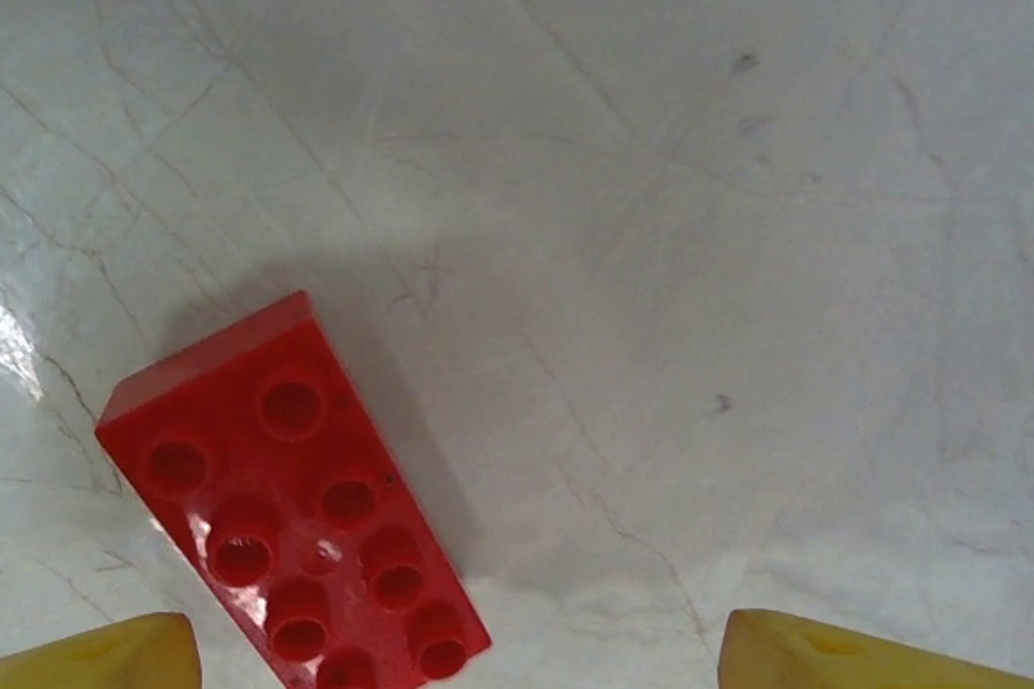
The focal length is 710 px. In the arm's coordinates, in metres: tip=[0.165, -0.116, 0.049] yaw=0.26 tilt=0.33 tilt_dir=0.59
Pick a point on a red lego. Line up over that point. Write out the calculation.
Red lego: pixel (292, 516)
Going straight down, the gripper lands at: (423, 580)
Error right in the picture ≈ -0.018 m
Error up in the picture ≈ 0.013 m
Picture right, in the arm's axes = (cos(yaw), sin(yaw)) = (cos(0.26), sin(0.26)) = (0.966, 0.257)
Picture up, in the arm's axes = (-sin(yaw), cos(yaw)) = (-0.257, 0.966)
Move = error right × picture right + error up × picture up = -0.018 × (0.966, 0.257) + 0.013 × (-0.257, 0.966) = (-0.021, 0.008) m
New position = tip + move = (0.165, -0.116) + (-0.021, 0.008) = (0.144, -0.108) m
Length of the move = √((-0.021)² + 0.008²) = 0.022 m
Lined up already (within 0.02 m)? 0.022 ≥ 0.02, so no
